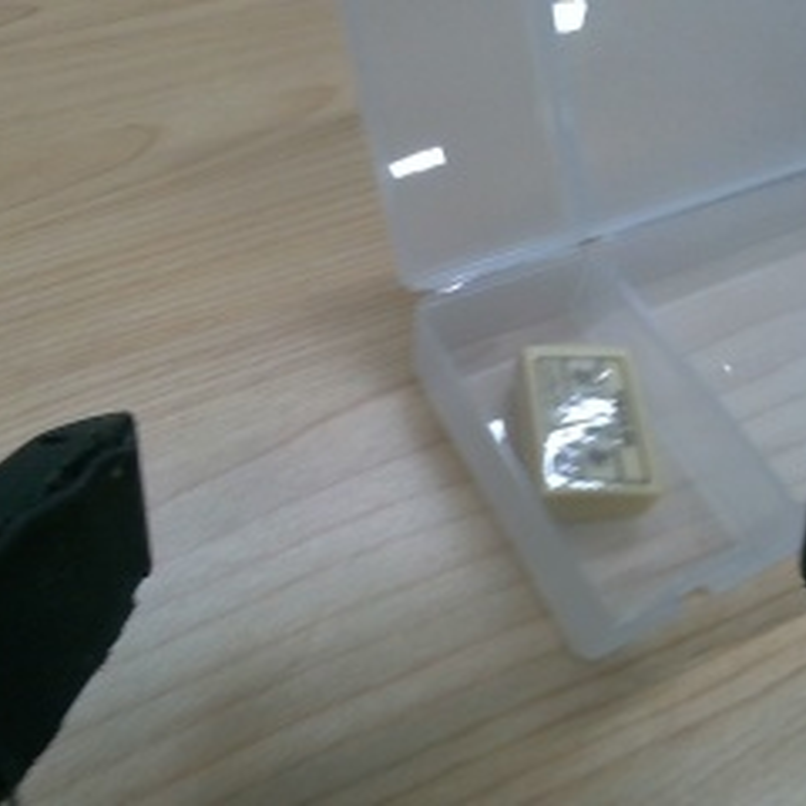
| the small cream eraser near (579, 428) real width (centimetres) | 2.5 |
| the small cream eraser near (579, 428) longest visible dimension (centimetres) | 3.5 |
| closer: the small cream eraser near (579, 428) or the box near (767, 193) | small cream eraser |
